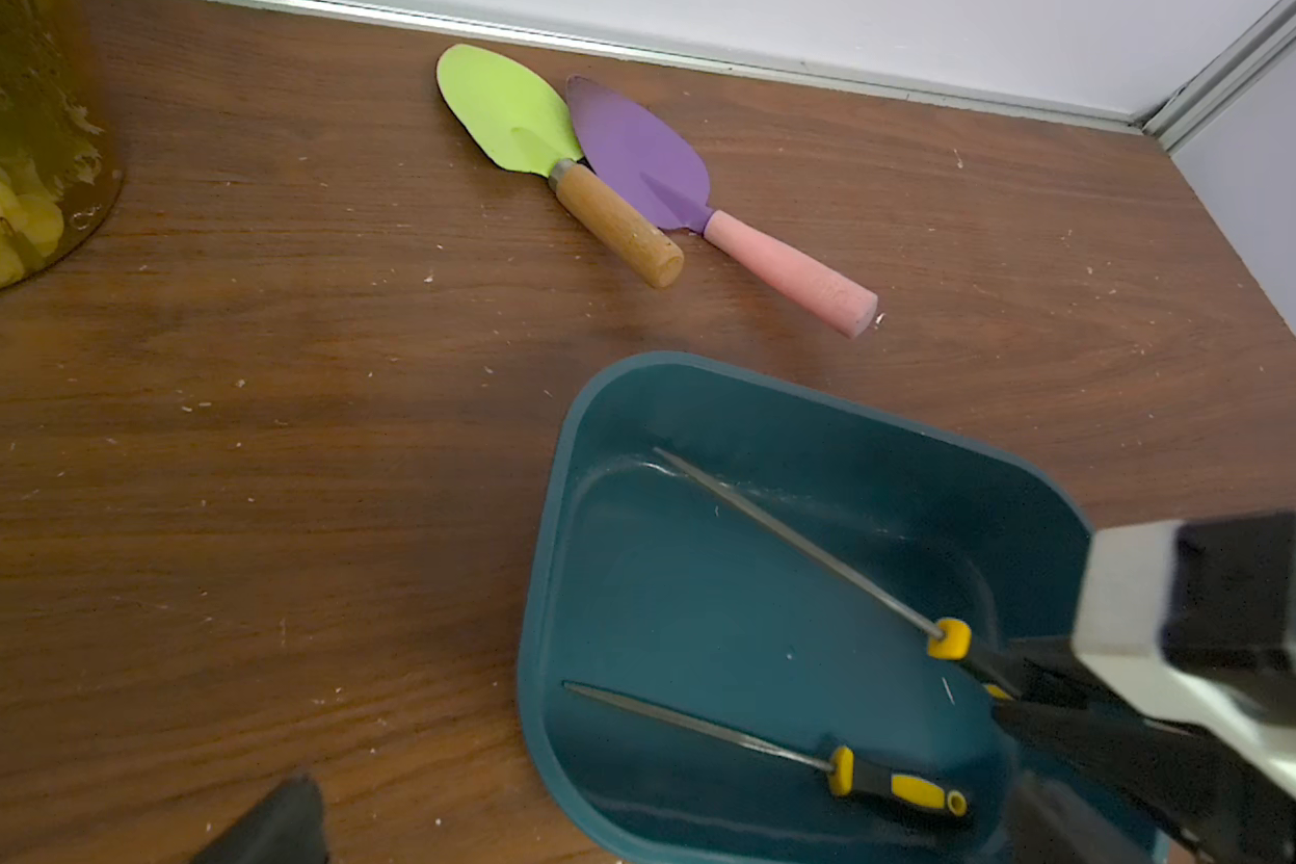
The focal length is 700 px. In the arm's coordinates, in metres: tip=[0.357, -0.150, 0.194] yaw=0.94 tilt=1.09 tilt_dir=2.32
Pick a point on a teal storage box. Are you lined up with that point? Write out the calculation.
Teal storage box: at (680, 610)
Going straight down, the gripper lands at: (476, 856)
Error right in the image ≈ 0.073 m
Error up in the image ≈ 0.083 m
Image right, in the arm's axes = (cos(yaw), sin(yaw)) = (cos(0.94), sin(0.94)) = (0.590, 0.808)
Image up, in the arm's axes = (-sin(yaw), cos(yaw)) = (-0.808, 0.590)
Move = error right * image right + error up * image up = 0.073 * (0.590, 0.808) + 0.083 * (-0.808, 0.590) = (-0.024, 0.108) m
Goal = tip + move = (0.357, -0.150) + (-0.024, 0.108) = (0.333, -0.042) m
Length of the move = sqrt((-0.024)^2 + 0.108^2) = 0.111 m
Lined up (within 0.02 m)? 0.111 >= 0.02, so no
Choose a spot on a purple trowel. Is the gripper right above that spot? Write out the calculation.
Purple trowel: at (645, 159)
Going straight down, the gripper lands at: (476, 856)
Error right in the image ≈ 0.052 m
Error up in the image ≈ 0.327 m
Image right, in the arm's axes = (cos(yaw), sin(yaw)) = (cos(0.94), sin(0.94)) = (0.590, 0.808)
Image up, in the arm's axes = (-sin(yaw), cos(yaw)) = (-0.808, 0.590)
Move = error right * image right + error up * image up = 0.052 * (0.590, 0.808) + 0.327 * (-0.808, 0.590) = (-0.234, 0.235) m
Goal = tip + move = (0.357, -0.150) + (-0.234, 0.235) = (0.123, 0.085) m
Length of the move = sqrt((-0.234)^2 + 0.235^2) = 0.332 m
Lined up (within 0.02 m)? 0.332 >= 0.02, so no
